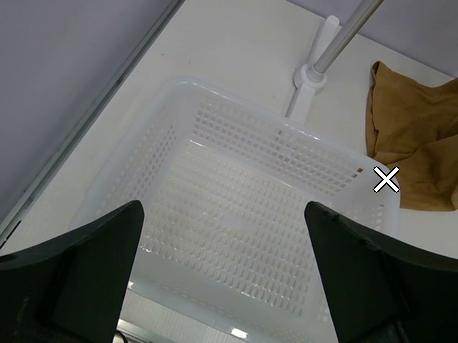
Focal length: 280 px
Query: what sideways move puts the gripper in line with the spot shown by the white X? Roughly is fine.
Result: Right by 8 inches.
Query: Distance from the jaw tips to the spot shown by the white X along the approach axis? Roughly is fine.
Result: 6 inches.
